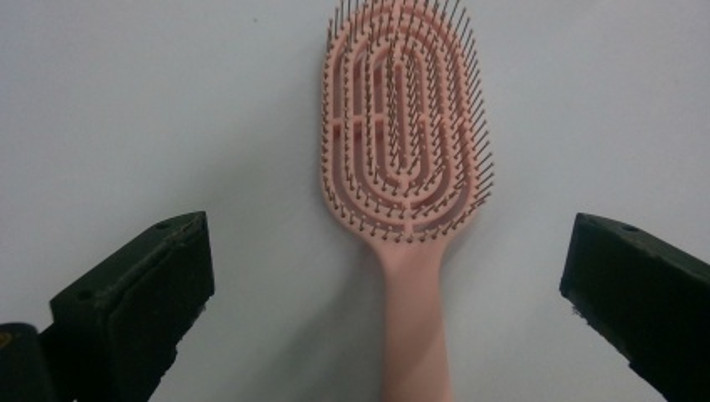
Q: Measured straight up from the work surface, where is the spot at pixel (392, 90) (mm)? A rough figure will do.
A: 15 millimeters
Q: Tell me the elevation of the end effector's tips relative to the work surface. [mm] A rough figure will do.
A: 52 millimeters
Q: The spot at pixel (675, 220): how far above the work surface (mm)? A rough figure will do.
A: 0 millimeters
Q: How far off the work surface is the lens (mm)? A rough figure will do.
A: 163 millimeters
